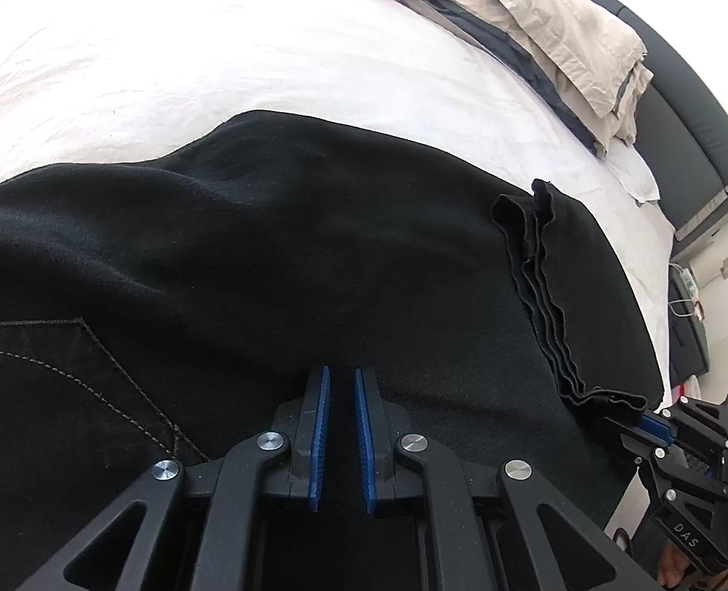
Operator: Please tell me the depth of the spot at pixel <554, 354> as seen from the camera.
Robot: around 7.8 in
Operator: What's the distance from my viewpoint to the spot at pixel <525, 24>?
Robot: around 23.9 in
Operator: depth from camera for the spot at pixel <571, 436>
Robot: around 6.7 in
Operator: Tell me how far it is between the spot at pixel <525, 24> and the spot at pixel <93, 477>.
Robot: around 42.5 in
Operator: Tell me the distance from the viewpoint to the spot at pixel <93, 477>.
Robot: around 3.2 in
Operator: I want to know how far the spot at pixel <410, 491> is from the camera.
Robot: around 2.7 in
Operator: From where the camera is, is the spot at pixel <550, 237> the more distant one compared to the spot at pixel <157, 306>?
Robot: yes
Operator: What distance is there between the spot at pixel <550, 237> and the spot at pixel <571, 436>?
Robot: around 5.8 in
